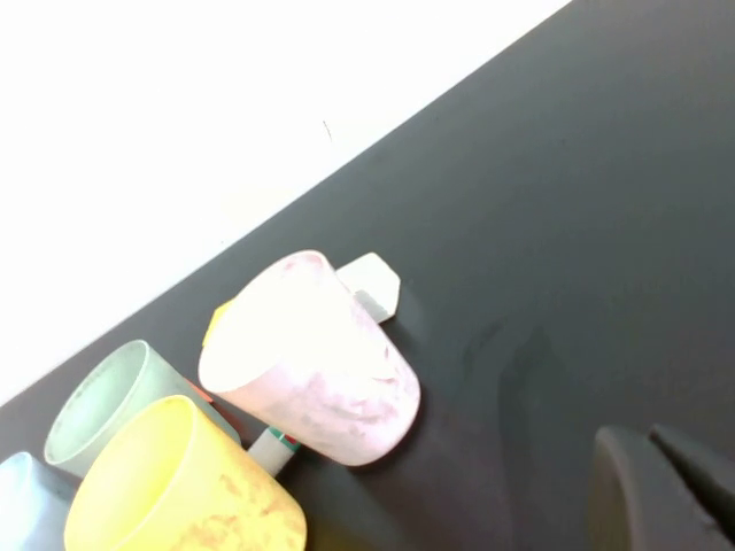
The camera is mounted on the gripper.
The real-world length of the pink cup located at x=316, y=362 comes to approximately 9.0 cm.
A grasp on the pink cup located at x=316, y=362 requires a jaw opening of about 5.9 cm.
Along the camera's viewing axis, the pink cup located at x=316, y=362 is 24.3 cm out.
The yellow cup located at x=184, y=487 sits 22.7 cm from the camera.
